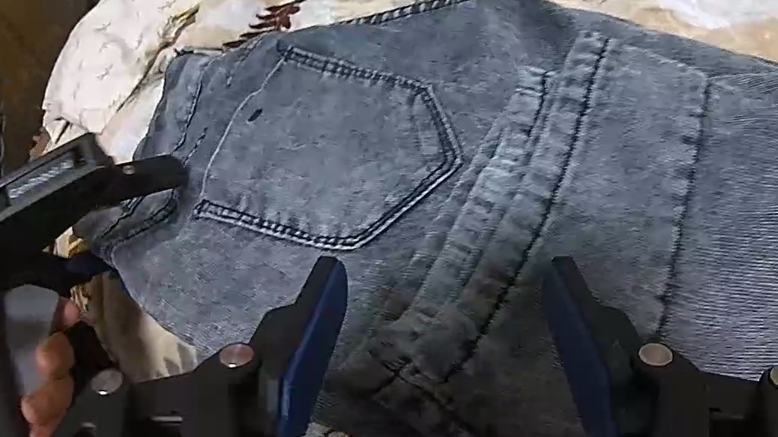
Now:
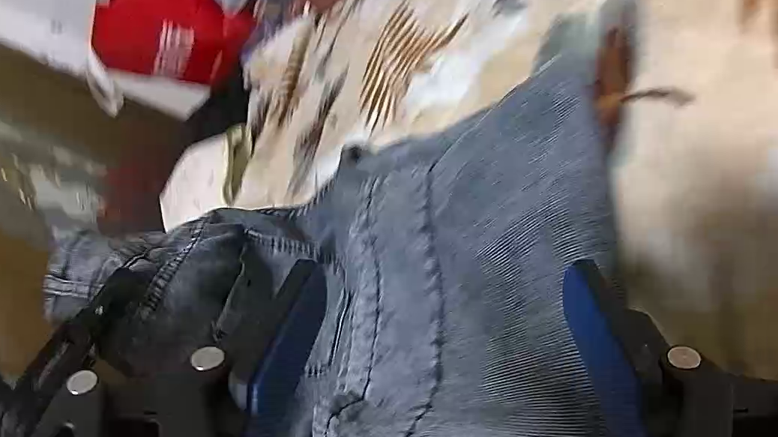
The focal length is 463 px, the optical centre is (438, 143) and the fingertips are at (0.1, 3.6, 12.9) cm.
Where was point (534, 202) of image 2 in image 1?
out of view
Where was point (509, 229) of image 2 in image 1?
out of view
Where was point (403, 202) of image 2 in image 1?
[658, 89]
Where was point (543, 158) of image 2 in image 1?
out of view
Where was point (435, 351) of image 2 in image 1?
[659, 311]
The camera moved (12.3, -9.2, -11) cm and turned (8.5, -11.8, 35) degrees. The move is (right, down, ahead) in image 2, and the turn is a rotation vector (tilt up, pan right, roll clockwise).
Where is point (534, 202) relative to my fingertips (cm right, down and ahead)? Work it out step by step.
Match in image 1: out of view, so can't triangulate
Depth by eye: about 19.9 cm
Right of the camera = (x - centre x) * depth / focal length = (534 - 438) * 19.9 / 463 = 4.1 cm
Down from the camera = (y - centre y) * depth / focal length = (202 - 143) * 19.9 / 463 = 2.5 cm
From the fingertips = (right, down, depth) - fingertips = (4.1, 2.5, 19.9) - (0.1, 3.6, 12.9) = (4.0, -1.1, 7.0) cm
Would closing now pinch that exact spot? no
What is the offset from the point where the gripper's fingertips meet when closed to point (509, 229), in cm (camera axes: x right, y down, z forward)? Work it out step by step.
Match in image 1: out of view, so can't triangulate
Depth by eye: about 20.5 cm
Right of the camera = (x - centre x) * depth / focal length = (509 - 438) * 20.5 / 463 = 3.1 cm
Down from the camera = (y - centre y) * depth / focal length = (229 - 143) * 20.5 / 463 = 3.8 cm
From the fingertips = (right, down, depth) - fingertips = (3.1, 3.8, 20.5) - (0.1, 3.6, 12.9) = (3.0, 0.2, 7.6) cm
Would closing now pinch that exact spot? no
